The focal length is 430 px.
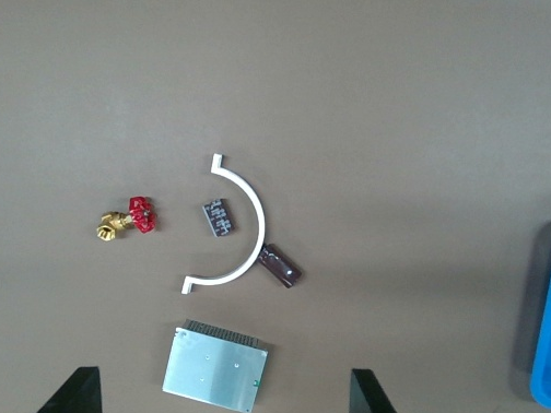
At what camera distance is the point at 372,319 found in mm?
603

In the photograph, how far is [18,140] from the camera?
1.912 ft

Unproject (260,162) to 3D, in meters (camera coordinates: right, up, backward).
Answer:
(-0.021, 0.060, -0.585)

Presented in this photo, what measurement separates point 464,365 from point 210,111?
0.507 metres

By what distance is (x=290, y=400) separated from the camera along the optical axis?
61.3 cm

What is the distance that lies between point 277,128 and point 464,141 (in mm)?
250

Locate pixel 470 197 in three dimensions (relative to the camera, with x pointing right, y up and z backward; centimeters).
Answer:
(26.4, 1.2, -58.9)

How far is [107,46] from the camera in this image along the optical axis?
1.879 feet

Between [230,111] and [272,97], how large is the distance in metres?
0.060

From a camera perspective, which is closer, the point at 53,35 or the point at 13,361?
the point at 53,35

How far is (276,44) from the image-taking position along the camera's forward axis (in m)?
0.572

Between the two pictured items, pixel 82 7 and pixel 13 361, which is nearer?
pixel 82 7

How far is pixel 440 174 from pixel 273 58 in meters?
0.272

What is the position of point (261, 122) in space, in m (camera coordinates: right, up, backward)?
(-0.019, 0.112, -0.581)

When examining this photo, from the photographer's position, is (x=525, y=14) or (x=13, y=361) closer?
(x=525, y=14)

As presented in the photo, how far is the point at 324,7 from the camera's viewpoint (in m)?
0.569

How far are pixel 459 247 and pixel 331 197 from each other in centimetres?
19.0

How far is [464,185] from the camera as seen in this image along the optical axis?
0.588 metres

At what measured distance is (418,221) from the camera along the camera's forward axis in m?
0.591

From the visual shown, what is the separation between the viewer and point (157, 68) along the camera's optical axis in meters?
0.575

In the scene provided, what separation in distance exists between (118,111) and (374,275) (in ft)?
1.384
